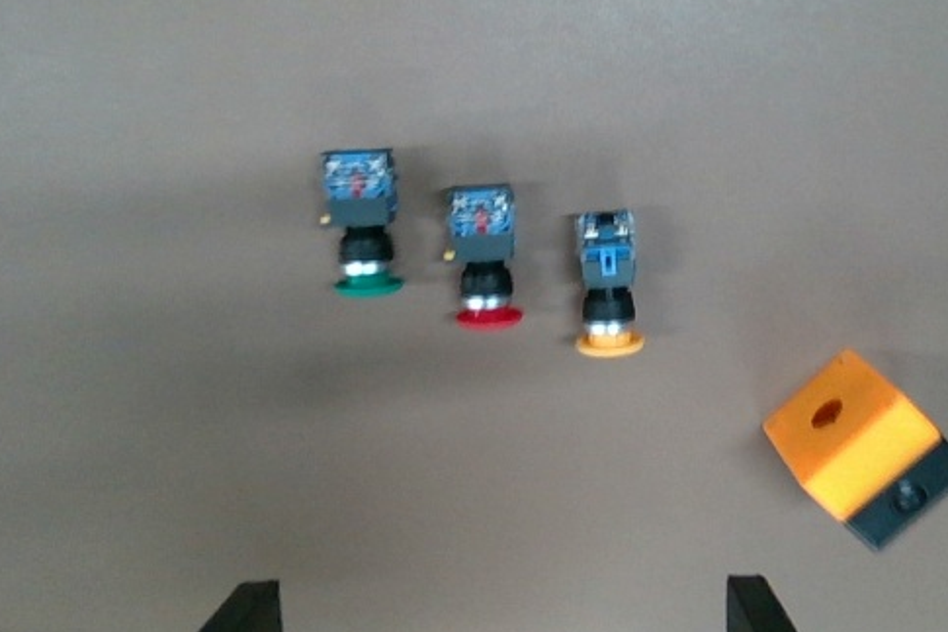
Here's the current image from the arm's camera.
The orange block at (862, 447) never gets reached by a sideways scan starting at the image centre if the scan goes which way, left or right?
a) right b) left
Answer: b) left
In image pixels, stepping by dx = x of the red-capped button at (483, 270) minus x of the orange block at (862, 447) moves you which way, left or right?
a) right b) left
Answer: b) left
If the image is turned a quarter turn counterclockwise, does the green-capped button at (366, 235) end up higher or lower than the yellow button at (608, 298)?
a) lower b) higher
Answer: a) lower
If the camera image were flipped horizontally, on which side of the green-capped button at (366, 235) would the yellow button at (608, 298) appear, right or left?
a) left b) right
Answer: a) left
